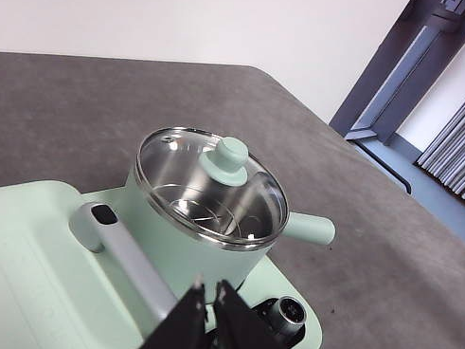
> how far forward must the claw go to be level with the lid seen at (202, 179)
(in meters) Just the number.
0.27
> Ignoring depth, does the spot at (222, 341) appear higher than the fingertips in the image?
No.
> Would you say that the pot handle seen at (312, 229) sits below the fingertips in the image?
No.
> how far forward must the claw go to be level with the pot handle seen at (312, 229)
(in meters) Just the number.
0.32
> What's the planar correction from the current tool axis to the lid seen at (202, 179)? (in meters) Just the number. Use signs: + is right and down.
(-0.01, 0.06)
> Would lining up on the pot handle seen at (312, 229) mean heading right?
Yes.
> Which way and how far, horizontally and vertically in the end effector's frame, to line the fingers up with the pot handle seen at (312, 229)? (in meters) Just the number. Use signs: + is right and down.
(0.11, 0.13)
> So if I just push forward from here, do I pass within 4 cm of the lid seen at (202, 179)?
No.
